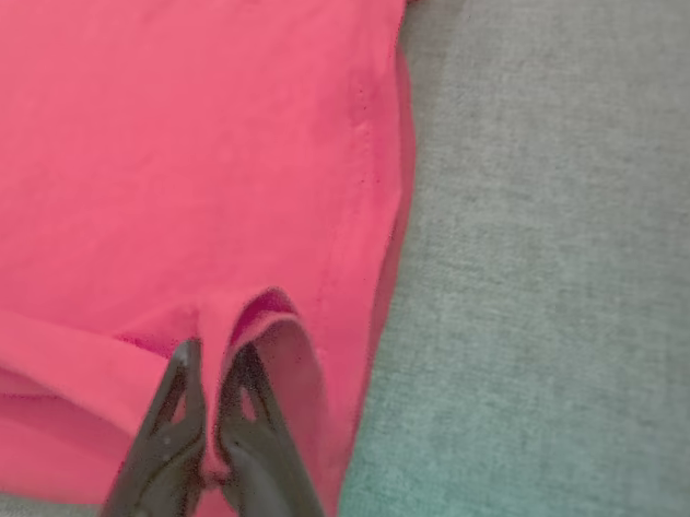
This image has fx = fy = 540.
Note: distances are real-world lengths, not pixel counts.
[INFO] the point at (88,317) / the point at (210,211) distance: 4.8 cm.
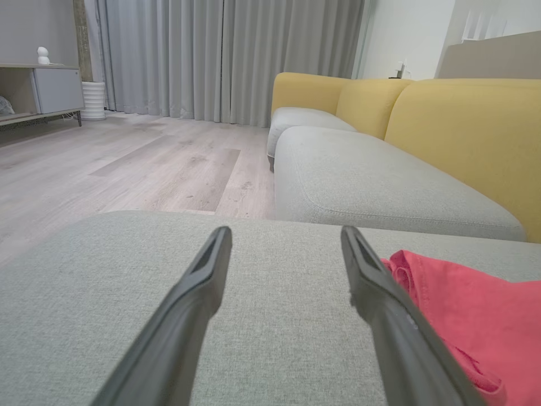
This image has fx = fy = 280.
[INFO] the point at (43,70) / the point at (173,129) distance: 107.0 cm.
